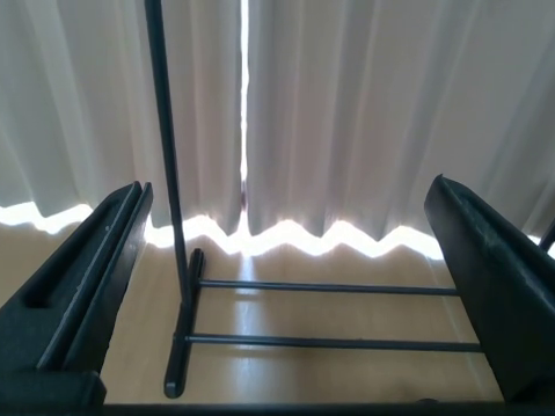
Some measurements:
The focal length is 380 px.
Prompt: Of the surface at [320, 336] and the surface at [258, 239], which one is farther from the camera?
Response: surface at [258, 239]

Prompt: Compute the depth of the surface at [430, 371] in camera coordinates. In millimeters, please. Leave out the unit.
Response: 825

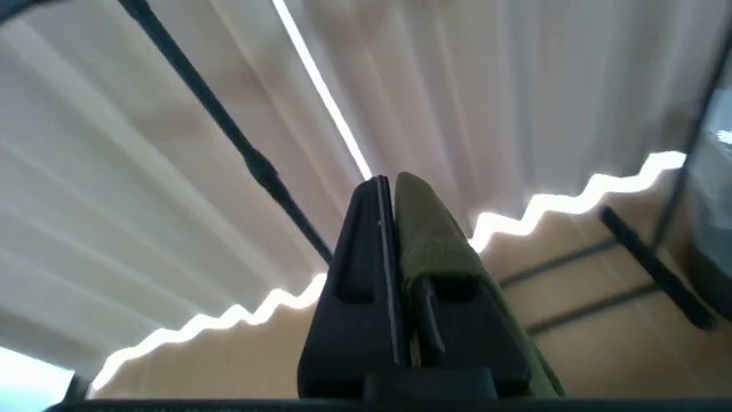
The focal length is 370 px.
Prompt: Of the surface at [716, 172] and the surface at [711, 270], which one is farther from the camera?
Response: surface at [711, 270]

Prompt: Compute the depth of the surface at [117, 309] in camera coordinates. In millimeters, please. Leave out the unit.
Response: 1236

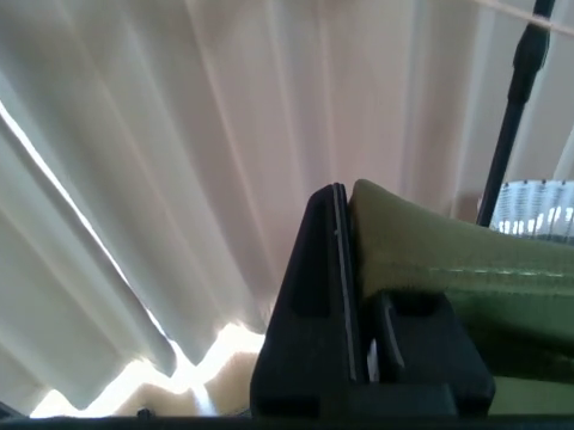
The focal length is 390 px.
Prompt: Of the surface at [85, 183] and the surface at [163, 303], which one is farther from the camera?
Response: surface at [163, 303]

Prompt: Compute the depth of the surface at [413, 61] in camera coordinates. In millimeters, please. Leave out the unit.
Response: 688

